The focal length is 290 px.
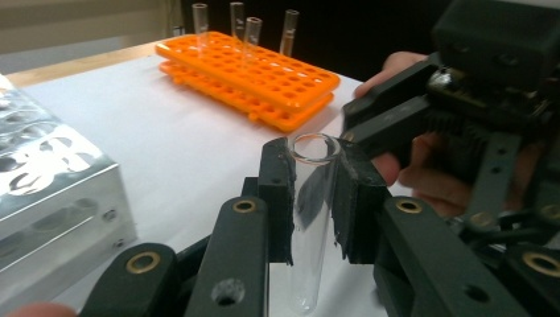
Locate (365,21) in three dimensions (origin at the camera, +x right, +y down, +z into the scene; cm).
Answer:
(30.4, -47.6, 99.7)

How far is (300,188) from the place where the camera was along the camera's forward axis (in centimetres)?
8.8

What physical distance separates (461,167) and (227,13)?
1432 mm

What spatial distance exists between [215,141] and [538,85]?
0.271m

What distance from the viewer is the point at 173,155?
11.65 inches

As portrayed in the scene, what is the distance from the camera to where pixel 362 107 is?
15.9cm

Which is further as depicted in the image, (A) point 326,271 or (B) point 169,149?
(B) point 169,149

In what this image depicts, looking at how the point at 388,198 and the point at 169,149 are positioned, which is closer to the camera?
the point at 388,198

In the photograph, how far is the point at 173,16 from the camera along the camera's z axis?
67.14 inches

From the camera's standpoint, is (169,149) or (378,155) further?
(169,149)

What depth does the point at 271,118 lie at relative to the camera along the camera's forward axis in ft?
1.111

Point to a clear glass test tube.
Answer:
[307,223]

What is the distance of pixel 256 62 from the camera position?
399 millimetres

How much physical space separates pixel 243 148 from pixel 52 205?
19.0cm

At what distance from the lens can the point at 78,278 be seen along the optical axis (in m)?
0.186

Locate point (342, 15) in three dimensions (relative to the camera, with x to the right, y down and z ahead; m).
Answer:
(0.235, -0.522, 1.042)

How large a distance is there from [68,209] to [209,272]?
0.500ft

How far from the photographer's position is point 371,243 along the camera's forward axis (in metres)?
0.082
